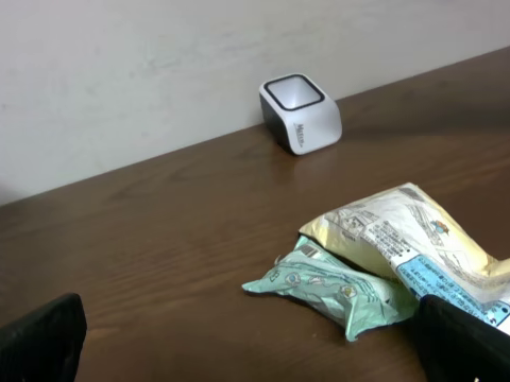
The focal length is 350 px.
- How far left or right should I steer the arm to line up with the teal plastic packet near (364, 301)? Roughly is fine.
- 9 cm right, roughly.
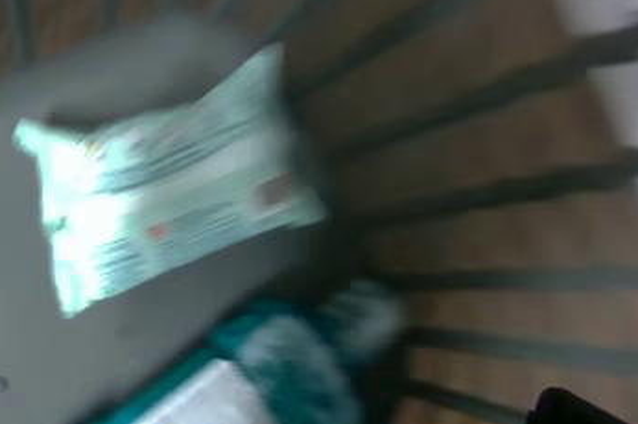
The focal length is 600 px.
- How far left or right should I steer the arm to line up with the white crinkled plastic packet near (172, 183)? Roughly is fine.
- 3 cm left, roughly.
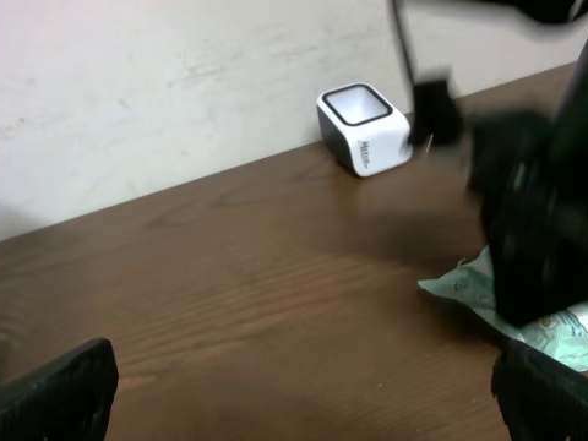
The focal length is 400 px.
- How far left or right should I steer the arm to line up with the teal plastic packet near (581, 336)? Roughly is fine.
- 19 cm right, roughly.
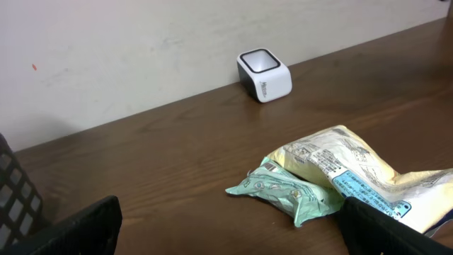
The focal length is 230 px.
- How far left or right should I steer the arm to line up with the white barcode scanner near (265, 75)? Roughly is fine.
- 8 cm right, roughly.
